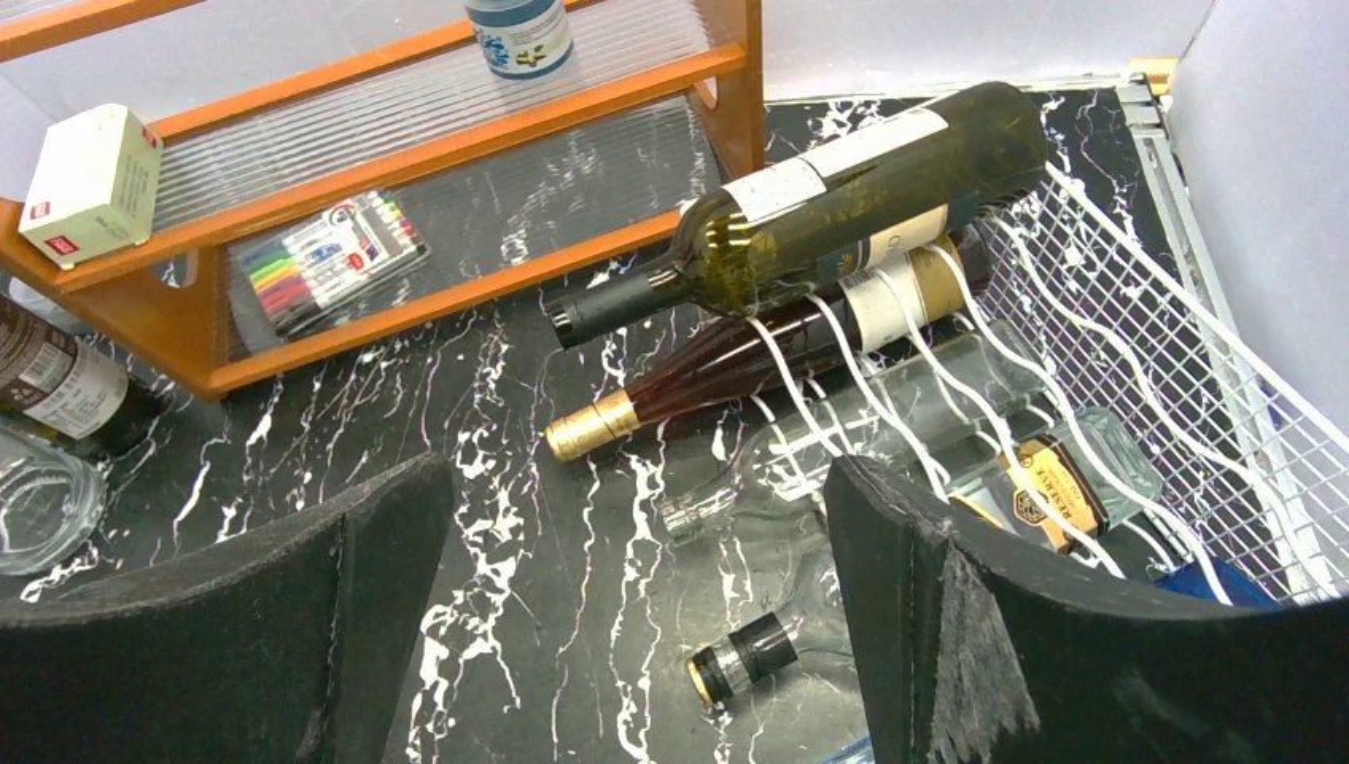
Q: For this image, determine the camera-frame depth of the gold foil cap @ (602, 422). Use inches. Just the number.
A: 18.3
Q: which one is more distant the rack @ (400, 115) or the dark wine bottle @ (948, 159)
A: rack
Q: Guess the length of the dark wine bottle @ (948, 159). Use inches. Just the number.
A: 11.4
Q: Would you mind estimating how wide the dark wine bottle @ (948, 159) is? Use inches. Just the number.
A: 2.7
